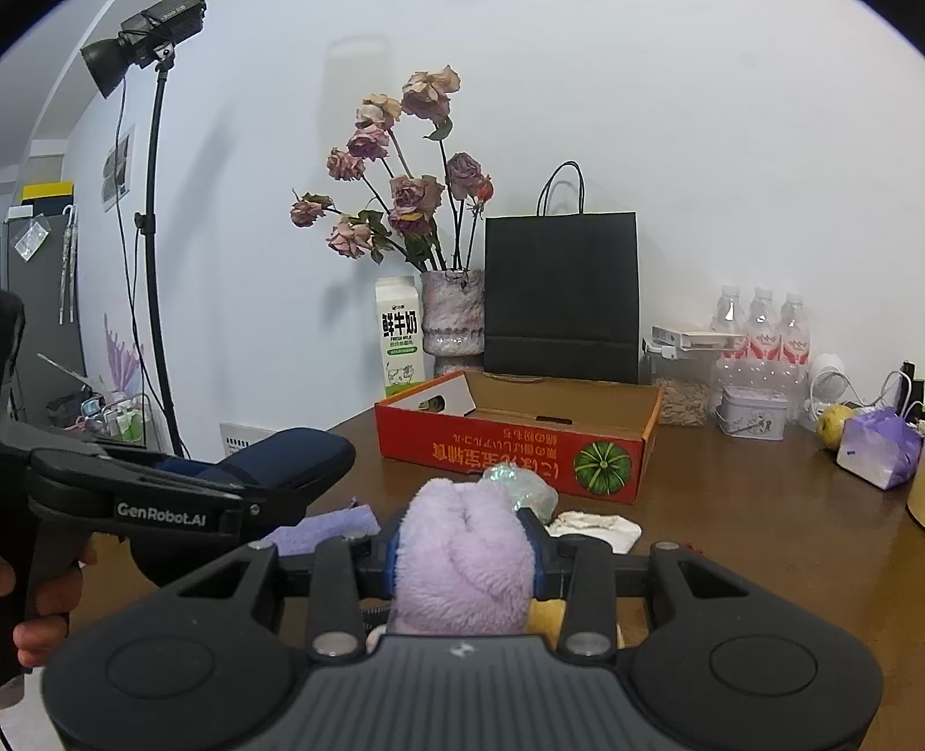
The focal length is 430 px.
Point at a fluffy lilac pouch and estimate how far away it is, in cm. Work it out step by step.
Location: (463, 561)
Edge pixels: (397, 555), (533, 561)
Span in pixels = sqrt((533 - 397)^2 + (561 - 555)^2) = 136 px
Real span ≈ 3.3 cm
Depth = focal length * real span / span in pixels = 430 * 3.3 / 136 = 10.4 cm
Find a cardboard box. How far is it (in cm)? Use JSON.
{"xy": [585, 437], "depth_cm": 39.9}
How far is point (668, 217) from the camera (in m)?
0.613
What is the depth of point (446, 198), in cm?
75.4
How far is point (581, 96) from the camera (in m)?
0.594
